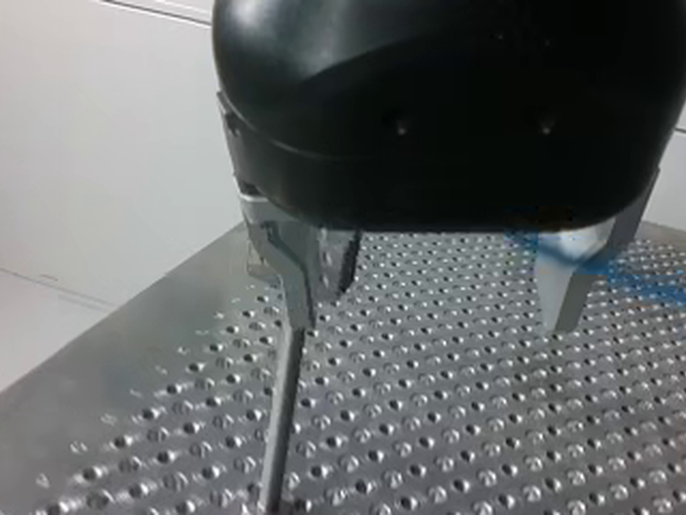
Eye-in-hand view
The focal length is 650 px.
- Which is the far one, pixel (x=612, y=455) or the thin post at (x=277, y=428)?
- pixel (x=612, y=455)
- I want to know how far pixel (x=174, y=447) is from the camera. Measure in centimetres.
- ~28.2 centimetres
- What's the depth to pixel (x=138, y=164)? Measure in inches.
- ~55.9 inches
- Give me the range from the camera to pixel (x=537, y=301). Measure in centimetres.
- ~46.0 centimetres
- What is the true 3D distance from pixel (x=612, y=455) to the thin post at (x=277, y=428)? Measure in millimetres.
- ~183 millimetres
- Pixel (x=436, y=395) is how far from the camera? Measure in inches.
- ~13.6 inches
